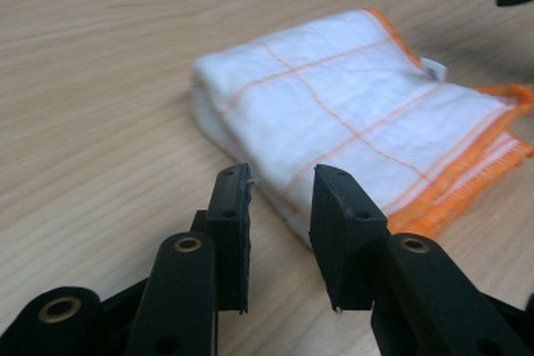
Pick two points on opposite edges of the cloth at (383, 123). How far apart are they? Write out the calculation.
True size ≈ 15.5 cm
Endpoints: (202, 130), (512, 119)
Apparent size = sqrt((512 - 202)^2 + (130 - 119)^2) = 310 px
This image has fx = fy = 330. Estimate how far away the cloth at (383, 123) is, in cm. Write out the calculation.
Distance from the camera = focal length * true size / apparent size = 330 * 15.5 / 310 = 16.5 cm
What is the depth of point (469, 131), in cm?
16.0
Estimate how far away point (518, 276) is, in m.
0.14
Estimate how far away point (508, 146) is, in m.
0.16
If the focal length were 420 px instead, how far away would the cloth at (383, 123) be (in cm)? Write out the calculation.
Distance from the camera = focal length * true size / apparent size = 420 * 15.5 / 310 = 21.0 cm
